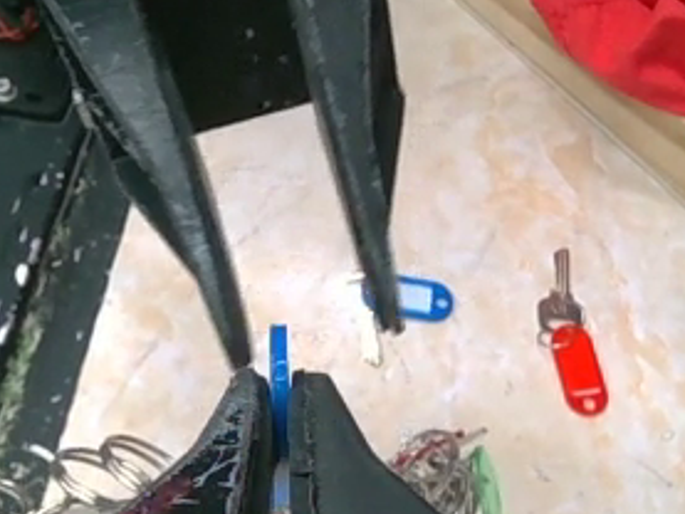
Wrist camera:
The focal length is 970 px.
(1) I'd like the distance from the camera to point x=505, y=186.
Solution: Measured from the camera, point x=505, y=186 is 55.0 cm away.
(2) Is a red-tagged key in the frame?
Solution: Yes
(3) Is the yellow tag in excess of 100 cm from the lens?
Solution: I can't answer that: there isn't a yellow tag in the photo.
